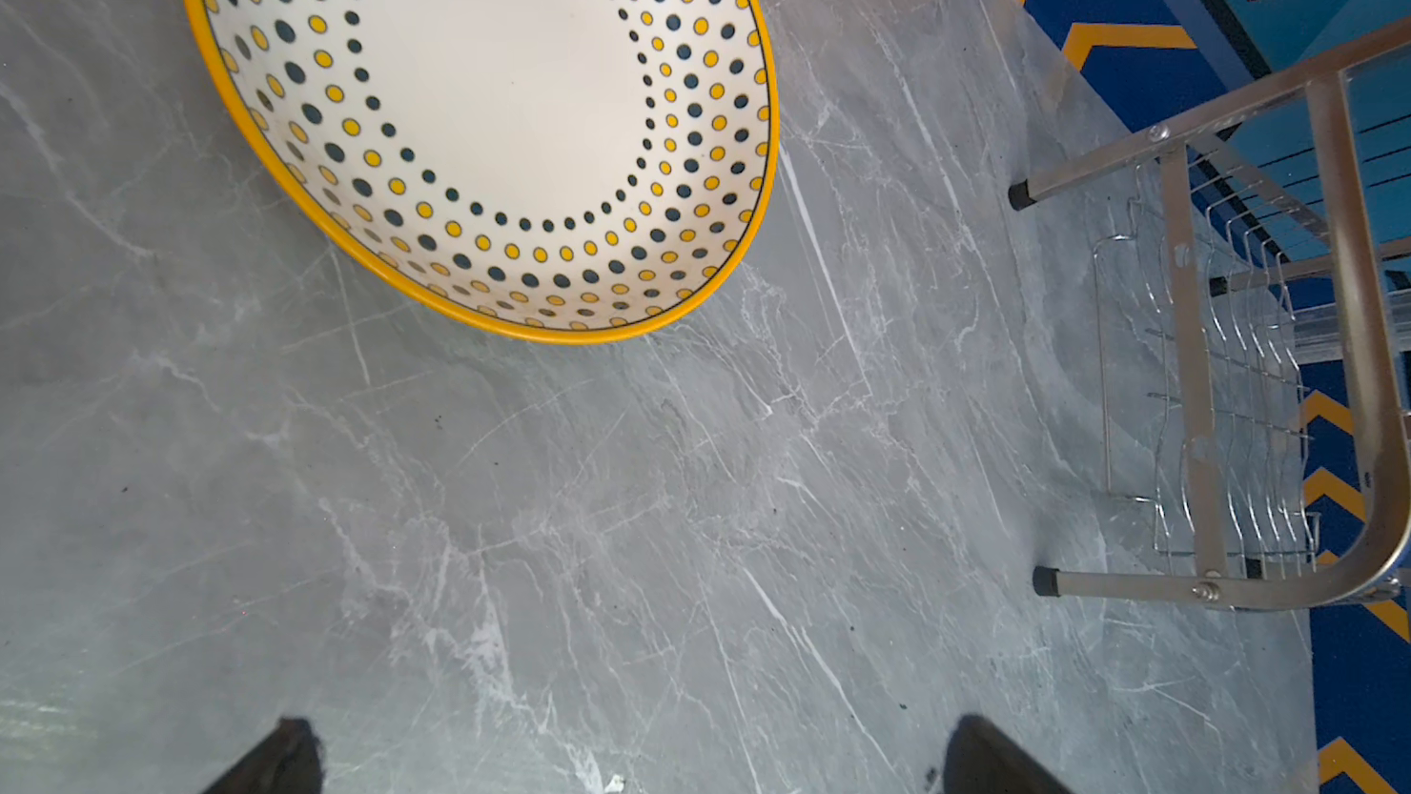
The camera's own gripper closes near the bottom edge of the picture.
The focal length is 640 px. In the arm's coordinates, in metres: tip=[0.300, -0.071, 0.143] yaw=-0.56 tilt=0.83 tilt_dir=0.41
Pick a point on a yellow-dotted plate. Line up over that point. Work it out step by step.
Yellow-dotted plate: at (479, 77)
Going straight down, the gripper lands at: (426, 628)
Error right in the image ≈ 0.004 m
Error up in the image ≈ 0.175 m
Image right, in the arm's axes = (cos(yaw), sin(yaw)) = (cos(-0.56), sin(-0.56)) = (0.847, -0.531)
Image up, in the arm's axes = (-sin(yaw), cos(yaw)) = (0.531, 0.847)
Move = error right × image right + error up × image up = 0.004 × (0.847, -0.531) + 0.175 × (0.531, 0.847) = (0.096, 0.146) m
Target = tip + move = (0.300, -0.071) + (0.096, 0.146) = (0.396, 0.075) m
Length of the move = √(0.096² + 0.146²) = 0.175 m
Already lined up (within 0.02 m)? 0.175 ≥ 0.02, so no
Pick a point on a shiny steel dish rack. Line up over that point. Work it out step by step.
Shiny steel dish rack: at (1355, 305)
Going straight down, the gripper lands at: (426, 628)
Error right in the image ≈ 0.343 m
Error up in the image ≈ 0.114 m
Image right, in the arm's axes = (cos(yaw), sin(yaw)) = (cos(-0.56), sin(-0.56)) = (0.847, -0.531)
Image up, in the arm's axes = (-sin(yaw), cos(yaw)) = (0.531, 0.847)
Move = error right × image right + error up × image up = 0.343 × (0.847, -0.531) + 0.114 × (0.531, 0.847) = (0.351, -0.086) m
Target = tip + move = (0.300, -0.071) + (0.351, -0.086) = (0.651, -0.157) m
Length of the move = √(0.351² + (-0.086)²) = 0.361 m
Already lined up (within 0.02 m)? 0.361 ≥ 0.02, so no
